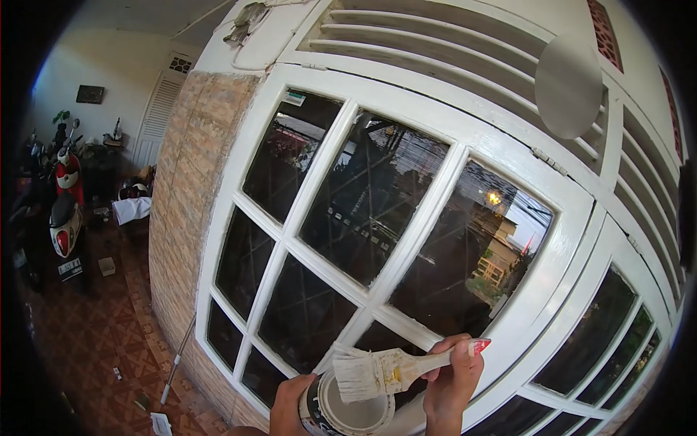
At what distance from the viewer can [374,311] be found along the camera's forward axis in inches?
16.39

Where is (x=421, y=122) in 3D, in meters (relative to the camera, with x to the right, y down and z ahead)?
(0.130, -0.180, 0.388)

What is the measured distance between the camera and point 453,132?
36.6cm

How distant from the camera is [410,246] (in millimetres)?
395

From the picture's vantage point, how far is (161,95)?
6.421 ft

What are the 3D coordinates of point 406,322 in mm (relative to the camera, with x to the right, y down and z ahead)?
(103, 209, 395)

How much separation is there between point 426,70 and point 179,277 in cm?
128.7

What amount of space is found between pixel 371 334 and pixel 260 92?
3.896 ft

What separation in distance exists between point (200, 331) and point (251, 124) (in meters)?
0.886

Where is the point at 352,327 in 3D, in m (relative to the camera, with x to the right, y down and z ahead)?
(-0.002, 0.236, 0.430)

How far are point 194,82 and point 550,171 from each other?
54.92 inches

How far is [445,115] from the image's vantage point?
1.220 feet

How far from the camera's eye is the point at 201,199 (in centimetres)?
66.9

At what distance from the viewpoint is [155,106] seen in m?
2.052

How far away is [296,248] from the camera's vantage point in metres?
0.495

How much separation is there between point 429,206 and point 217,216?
637 mm

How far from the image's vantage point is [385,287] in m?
0.412
